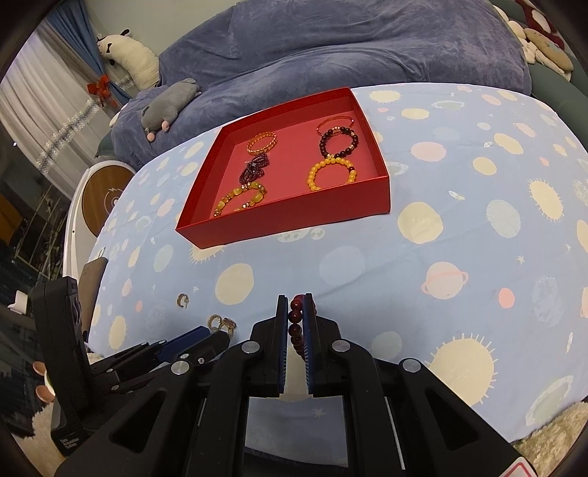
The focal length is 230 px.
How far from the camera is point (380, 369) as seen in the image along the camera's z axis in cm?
6.5

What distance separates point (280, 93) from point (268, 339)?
3.057 ft

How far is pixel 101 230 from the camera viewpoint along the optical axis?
20.72 inches

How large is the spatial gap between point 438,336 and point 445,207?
12.8cm

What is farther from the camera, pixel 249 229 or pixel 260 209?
pixel 249 229

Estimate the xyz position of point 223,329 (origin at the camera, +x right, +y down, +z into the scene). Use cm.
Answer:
(-7.3, 8.4, 21.4)

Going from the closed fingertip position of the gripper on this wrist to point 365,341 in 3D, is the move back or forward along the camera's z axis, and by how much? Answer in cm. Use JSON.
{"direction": "forward", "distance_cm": 3.5}

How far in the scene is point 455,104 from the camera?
26.8cm

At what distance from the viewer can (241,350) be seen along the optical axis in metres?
0.071

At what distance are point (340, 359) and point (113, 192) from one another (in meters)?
1.381

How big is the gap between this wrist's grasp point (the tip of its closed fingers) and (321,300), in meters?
0.072

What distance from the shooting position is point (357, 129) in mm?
300

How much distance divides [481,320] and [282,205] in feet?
0.677

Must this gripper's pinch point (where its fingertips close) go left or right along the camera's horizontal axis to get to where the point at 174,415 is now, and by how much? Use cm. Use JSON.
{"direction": "left", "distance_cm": 3.3}

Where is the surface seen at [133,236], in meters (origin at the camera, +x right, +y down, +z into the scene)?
(-0.342, -0.023, 0.395)

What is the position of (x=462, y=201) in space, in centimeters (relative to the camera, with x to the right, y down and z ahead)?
(17.5, -4.8, 18.9)

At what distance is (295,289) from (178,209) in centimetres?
28.2

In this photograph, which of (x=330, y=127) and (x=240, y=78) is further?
(x=240, y=78)

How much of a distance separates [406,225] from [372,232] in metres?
0.035

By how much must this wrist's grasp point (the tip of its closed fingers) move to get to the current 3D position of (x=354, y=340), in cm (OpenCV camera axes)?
(4.6, 3.8, 3.9)

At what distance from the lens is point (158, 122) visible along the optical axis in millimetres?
927

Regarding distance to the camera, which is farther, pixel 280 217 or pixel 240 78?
pixel 240 78

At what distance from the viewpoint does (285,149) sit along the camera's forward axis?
335mm

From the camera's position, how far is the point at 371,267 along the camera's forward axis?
0.195 metres

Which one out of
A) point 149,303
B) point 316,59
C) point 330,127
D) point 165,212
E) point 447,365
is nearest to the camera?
point 447,365

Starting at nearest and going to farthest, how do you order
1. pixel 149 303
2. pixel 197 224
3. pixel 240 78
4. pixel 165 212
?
pixel 197 224
pixel 149 303
pixel 165 212
pixel 240 78

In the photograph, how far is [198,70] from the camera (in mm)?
1069
